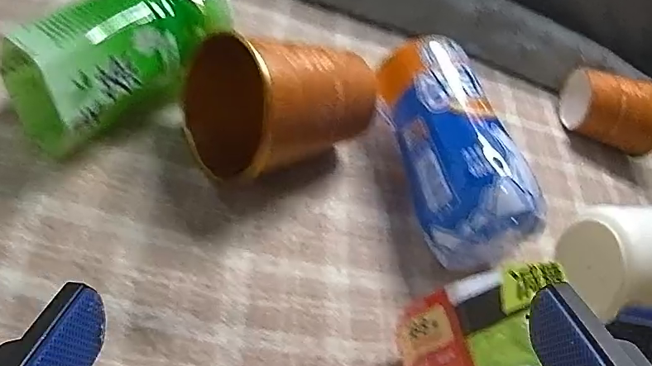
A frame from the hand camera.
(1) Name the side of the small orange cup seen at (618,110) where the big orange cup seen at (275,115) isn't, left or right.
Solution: right
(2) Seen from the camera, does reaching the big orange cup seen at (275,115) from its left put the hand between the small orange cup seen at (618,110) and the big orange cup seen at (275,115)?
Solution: no
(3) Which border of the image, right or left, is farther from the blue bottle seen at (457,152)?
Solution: left
